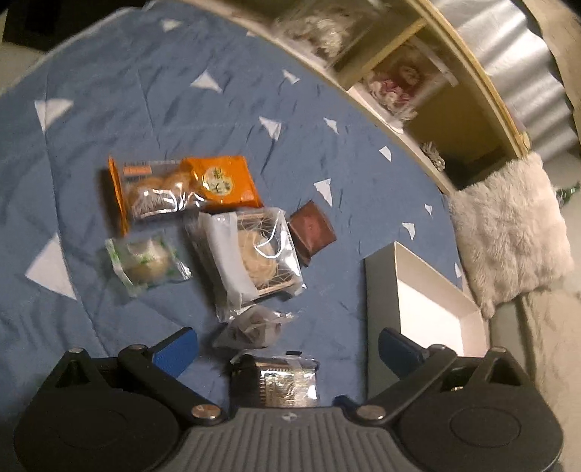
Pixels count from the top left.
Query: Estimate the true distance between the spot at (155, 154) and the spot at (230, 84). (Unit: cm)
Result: 16.6 centimetres
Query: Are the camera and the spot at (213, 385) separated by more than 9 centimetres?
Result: yes
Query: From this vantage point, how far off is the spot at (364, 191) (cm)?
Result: 41.5 centimetres
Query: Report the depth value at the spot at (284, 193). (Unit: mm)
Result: 300 millimetres
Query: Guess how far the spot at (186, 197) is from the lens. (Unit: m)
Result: 0.195 metres
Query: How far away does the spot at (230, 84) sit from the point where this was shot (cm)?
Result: 31.6 centimetres
